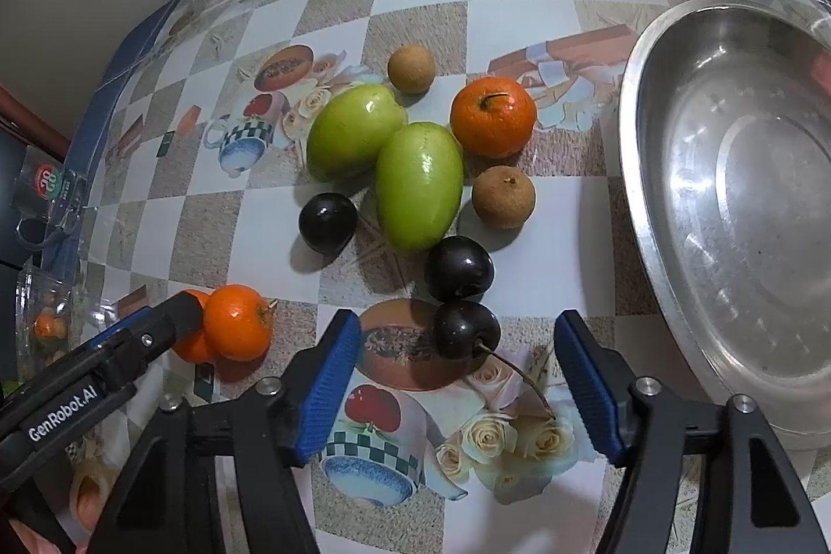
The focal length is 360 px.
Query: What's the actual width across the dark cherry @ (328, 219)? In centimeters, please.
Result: 2.5 cm
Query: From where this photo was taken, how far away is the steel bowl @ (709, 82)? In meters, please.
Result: 0.149 m
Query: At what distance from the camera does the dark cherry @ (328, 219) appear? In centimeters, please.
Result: 14.6 cm
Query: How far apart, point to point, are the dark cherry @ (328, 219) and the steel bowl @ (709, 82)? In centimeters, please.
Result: 21.0 cm
